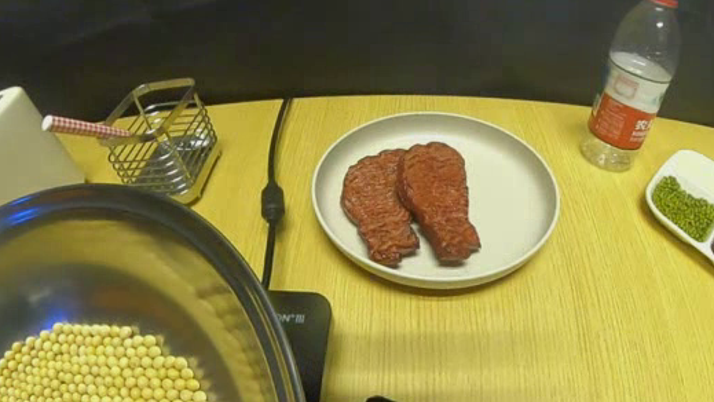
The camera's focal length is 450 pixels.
Determine whether the light wooden worktop seen at (636, 399) is located at a distance greater than 100 mm from the camera.
Answer:
Yes.
Which is farther from the spot the photo was taken from, the shiny round stainless-steel pot seen at (87, 276) or the round white plate seen at (513, 193)? Reply in plain English.
Answer:
Farther: the round white plate
Depth to the red label seen at (622, 124), please. No need to be exact. Reply in plain English.
Answer:
Its depth is about 364 mm.
What's the distance from my viewpoint to the spot at (85, 369)? No need to be exact. Reply in plain English.
Answer:
Somewhere near 182 mm.
the depth at the spot at (306, 332)? No need to be exact. Reply in plain English.
Answer:
That's 235 mm.
